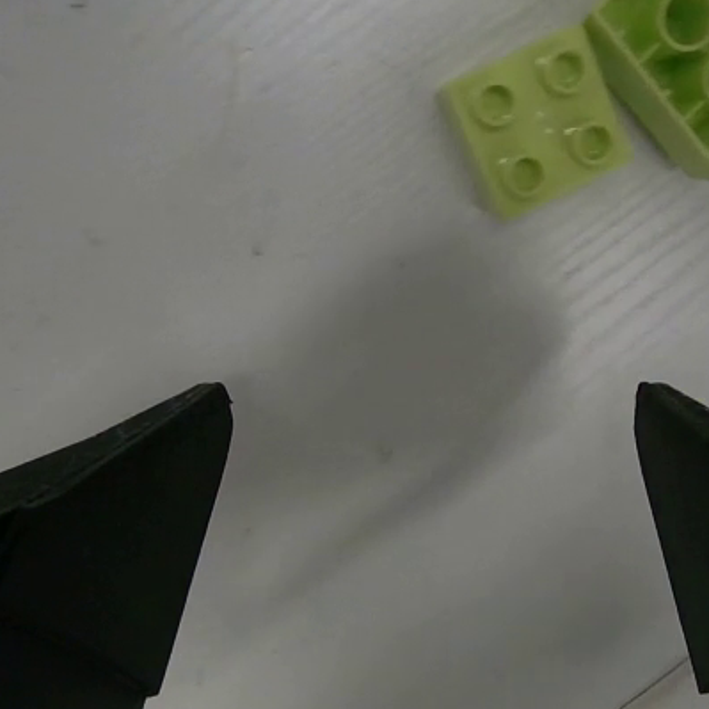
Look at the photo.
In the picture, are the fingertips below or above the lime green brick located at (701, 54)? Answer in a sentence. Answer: The fingertips appear below the lime green brick located at (701, 54) in the picture.
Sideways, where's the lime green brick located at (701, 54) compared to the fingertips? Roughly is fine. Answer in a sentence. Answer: The left/right gap between the gripper fingers and the lime green brick located at (701, 54) measures 58 millimeters to the right.
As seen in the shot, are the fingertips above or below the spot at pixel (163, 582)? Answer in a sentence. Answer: The fingertips appear above the spot at pixel (163, 582) in the shot.
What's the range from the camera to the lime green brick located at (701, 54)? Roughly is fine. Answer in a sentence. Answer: The range from the camera to the lime green brick located at (701, 54) is 147 millimeters.
